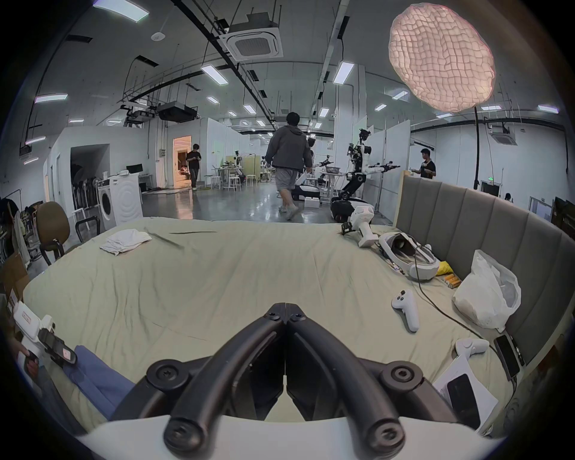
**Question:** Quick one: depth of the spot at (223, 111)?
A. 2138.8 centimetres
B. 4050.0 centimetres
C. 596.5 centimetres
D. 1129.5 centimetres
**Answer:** C.

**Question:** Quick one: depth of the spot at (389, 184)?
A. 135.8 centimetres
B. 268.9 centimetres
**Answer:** B.

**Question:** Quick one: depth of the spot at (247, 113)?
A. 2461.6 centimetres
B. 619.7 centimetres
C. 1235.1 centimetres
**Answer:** B.

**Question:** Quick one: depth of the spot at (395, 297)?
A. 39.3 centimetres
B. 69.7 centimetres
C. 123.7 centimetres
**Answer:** A.

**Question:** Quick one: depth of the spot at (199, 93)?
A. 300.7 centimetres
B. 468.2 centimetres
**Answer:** B.

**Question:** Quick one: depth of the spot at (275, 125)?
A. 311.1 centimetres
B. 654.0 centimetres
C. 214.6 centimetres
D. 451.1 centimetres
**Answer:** B.

